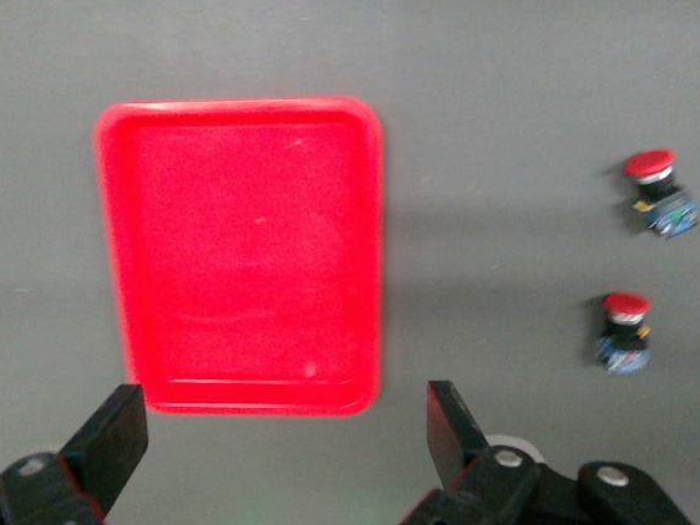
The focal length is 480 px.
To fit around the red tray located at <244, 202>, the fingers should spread 27.3 centimeters.
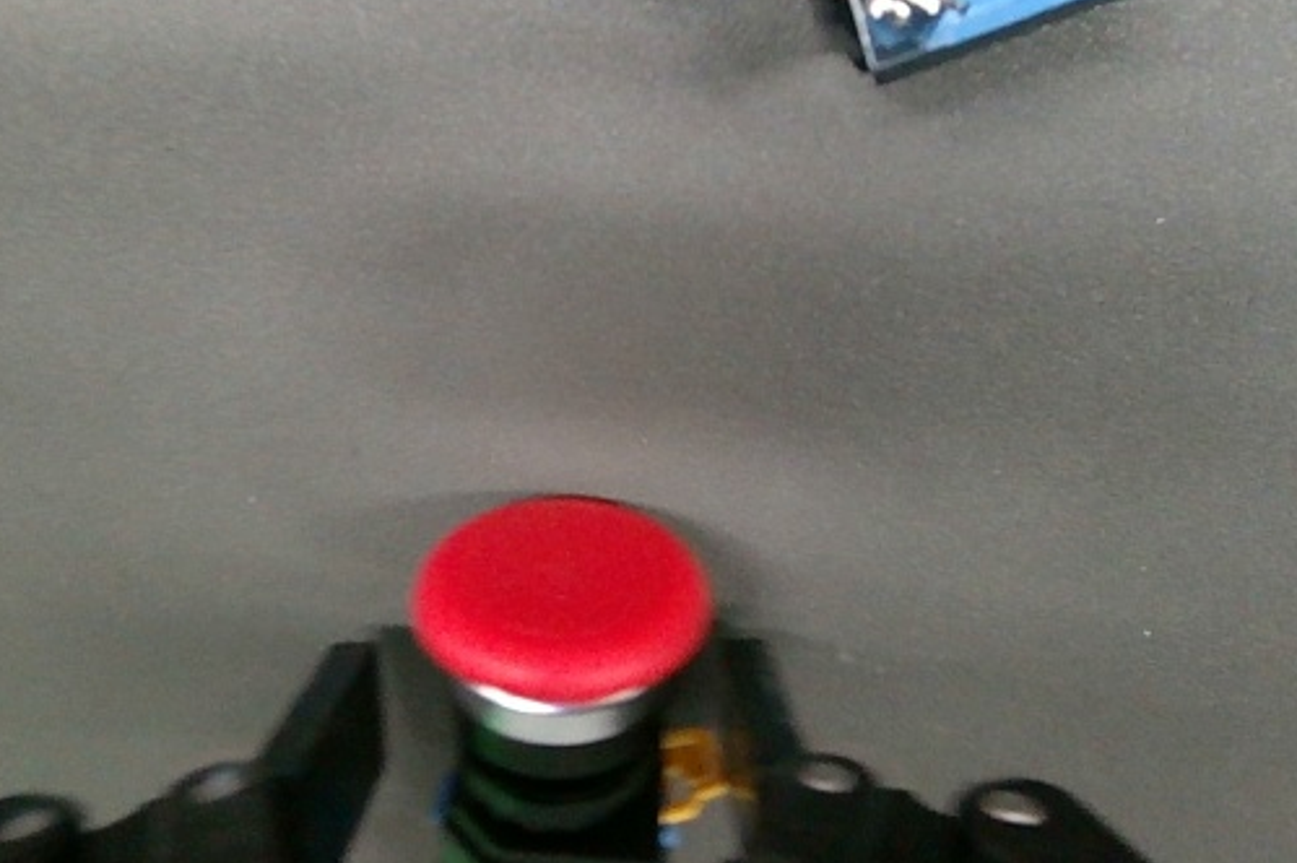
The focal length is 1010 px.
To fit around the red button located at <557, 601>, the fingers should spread 3.9 centimeters.
